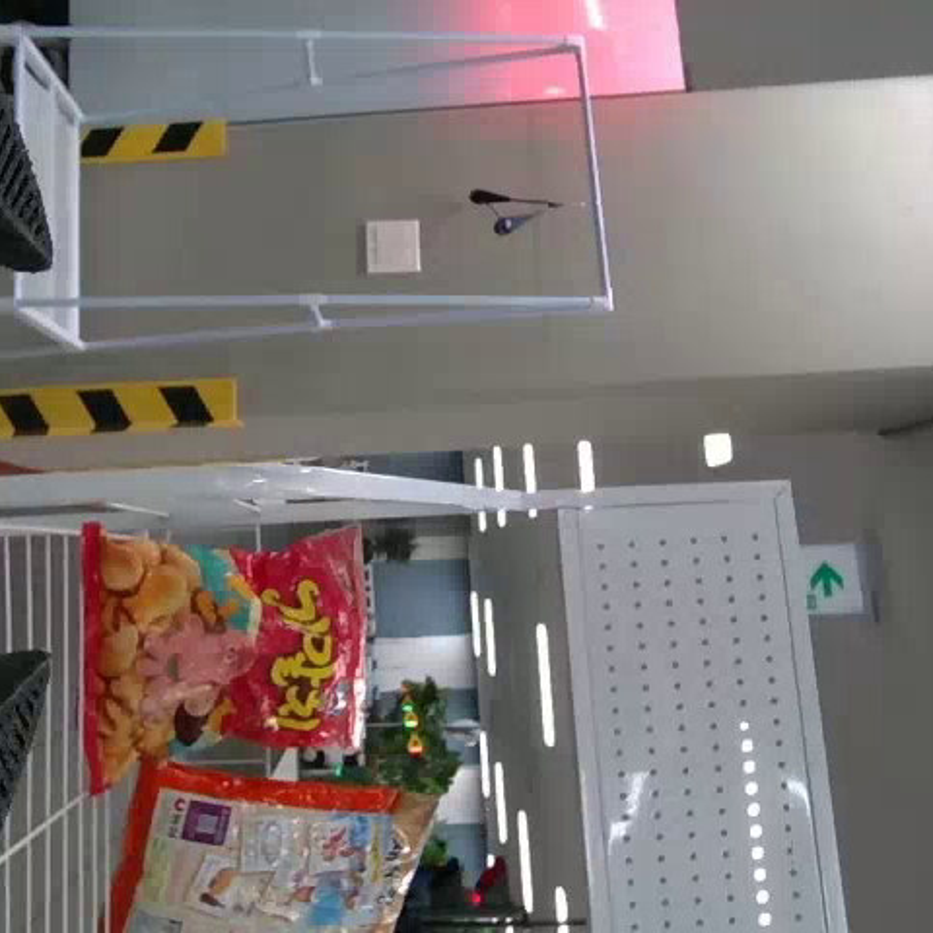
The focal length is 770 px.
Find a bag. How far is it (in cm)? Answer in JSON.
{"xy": [224, 850], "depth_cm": 50.7}
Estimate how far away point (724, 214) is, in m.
1.66
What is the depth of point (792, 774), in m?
0.58
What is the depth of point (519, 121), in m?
1.74
